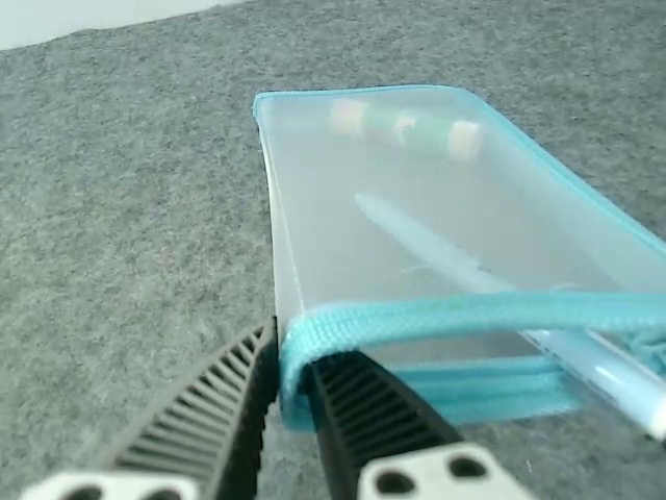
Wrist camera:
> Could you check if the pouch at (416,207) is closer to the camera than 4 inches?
No
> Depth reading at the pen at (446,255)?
7.2 inches
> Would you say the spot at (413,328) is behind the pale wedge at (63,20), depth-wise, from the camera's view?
No
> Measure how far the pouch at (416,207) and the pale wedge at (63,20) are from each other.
11.3 inches
